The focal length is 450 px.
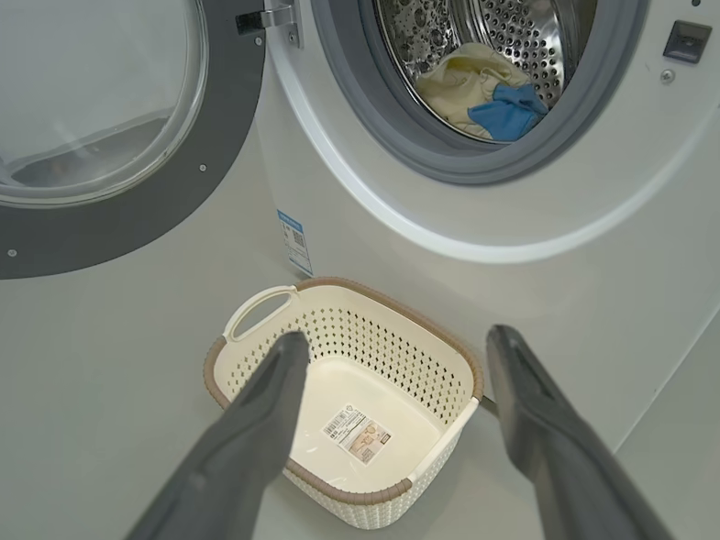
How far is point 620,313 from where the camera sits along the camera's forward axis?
1.222 feet

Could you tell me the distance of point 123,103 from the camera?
0.461 meters

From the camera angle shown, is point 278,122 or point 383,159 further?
point 278,122

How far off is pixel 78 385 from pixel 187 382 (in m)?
0.161

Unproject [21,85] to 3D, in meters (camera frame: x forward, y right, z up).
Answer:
(0.402, -0.285, 0.155)

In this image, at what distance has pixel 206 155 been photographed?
0.540 metres

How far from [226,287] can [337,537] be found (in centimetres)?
47.3

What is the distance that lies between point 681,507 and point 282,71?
0.699 m

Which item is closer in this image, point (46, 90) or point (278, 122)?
point (46, 90)

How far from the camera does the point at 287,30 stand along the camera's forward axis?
52.8 cm

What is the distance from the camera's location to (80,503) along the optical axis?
0.558 meters

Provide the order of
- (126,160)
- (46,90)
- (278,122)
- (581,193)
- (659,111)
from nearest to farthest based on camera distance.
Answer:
(659,111)
(581,193)
(46,90)
(126,160)
(278,122)

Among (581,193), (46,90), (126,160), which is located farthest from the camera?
(126,160)

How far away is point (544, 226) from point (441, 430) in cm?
30.9

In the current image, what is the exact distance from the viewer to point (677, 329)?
340mm

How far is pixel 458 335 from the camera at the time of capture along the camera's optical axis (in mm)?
566

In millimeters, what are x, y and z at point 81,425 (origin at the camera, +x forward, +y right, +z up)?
(639, -379, -213)

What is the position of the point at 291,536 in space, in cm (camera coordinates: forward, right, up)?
(50.6, -7.7, -29.9)

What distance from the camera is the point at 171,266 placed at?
0.880m

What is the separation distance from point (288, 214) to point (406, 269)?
10.16 inches

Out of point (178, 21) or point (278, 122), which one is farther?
point (278, 122)

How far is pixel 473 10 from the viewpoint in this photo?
611mm

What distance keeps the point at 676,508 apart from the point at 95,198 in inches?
28.86
